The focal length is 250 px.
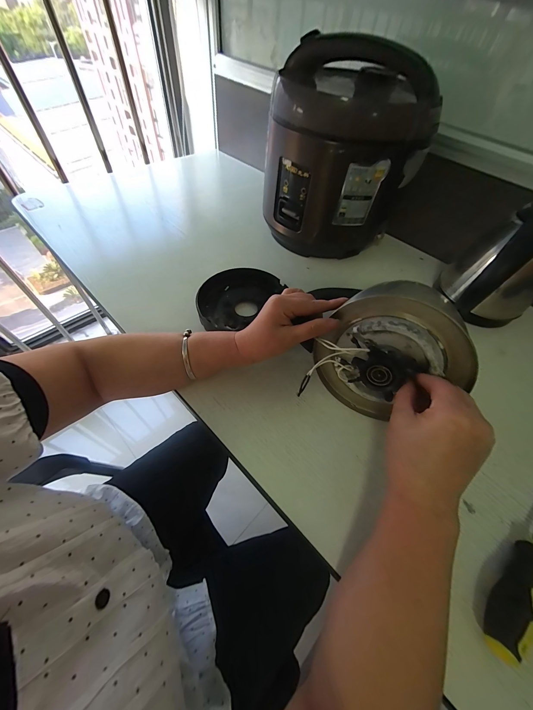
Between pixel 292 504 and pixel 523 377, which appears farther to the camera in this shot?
pixel 523 377

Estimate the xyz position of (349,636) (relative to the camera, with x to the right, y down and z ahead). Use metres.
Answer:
(0.062, 0.213, 0.190)

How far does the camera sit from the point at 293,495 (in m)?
0.273

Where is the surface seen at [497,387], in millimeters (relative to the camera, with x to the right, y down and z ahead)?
(352, 50, 383)

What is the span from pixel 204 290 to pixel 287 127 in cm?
28.1

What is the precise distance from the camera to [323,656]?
0.200 metres

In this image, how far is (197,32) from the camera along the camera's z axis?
72.4cm

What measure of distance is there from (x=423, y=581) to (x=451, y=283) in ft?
1.527

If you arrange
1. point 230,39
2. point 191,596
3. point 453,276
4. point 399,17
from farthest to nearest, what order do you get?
1. point 399,17
2. point 230,39
3. point 453,276
4. point 191,596

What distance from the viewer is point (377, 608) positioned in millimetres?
187

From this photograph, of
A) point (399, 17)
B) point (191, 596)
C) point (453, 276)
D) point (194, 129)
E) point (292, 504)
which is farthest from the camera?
point (399, 17)

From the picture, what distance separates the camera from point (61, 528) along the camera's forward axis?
20.0 centimetres

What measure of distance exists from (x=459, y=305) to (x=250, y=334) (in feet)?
1.204

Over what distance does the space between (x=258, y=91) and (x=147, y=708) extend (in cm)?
104.9

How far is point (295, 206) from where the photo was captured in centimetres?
45.1

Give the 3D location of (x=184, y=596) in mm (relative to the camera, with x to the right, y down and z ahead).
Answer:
(-127, 373, 389)

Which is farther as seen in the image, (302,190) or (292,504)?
(302,190)

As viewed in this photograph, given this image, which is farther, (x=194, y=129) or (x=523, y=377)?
(x=194, y=129)

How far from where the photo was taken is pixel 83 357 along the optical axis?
287 mm

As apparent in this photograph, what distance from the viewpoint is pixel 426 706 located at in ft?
0.556

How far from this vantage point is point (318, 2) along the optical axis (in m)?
0.887

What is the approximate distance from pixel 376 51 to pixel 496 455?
57.6cm

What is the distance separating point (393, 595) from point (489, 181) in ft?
2.098
